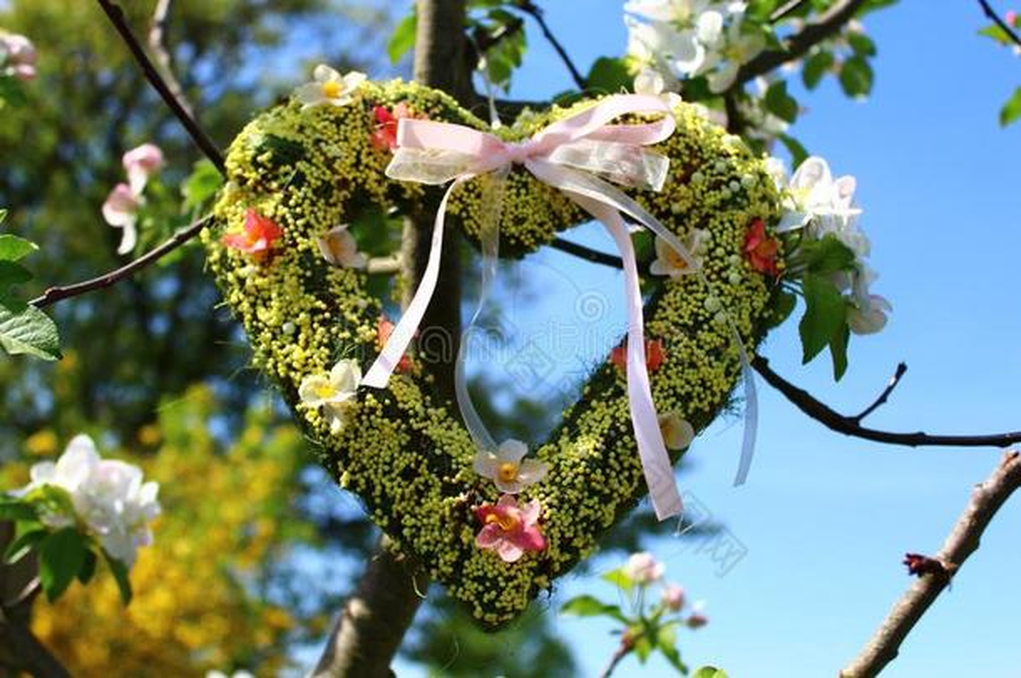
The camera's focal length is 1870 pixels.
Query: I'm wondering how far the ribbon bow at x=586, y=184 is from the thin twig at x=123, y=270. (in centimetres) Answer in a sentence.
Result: distance from the thin twig at x=123, y=270 to the ribbon bow at x=586, y=184 is roughly 22.4 centimetres
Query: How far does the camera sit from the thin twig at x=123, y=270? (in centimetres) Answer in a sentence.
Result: Measured from the camera, the thin twig at x=123, y=270 is 87.8 centimetres away.
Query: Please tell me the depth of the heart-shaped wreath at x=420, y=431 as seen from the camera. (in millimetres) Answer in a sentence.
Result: The depth of the heart-shaped wreath at x=420, y=431 is 796 millimetres.
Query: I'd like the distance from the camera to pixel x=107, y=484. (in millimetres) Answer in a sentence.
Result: The z-distance from the camera to pixel x=107, y=484 is 799 millimetres.
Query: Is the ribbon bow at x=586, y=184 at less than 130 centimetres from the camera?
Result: Yes
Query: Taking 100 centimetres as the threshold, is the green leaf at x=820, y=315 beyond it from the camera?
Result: No
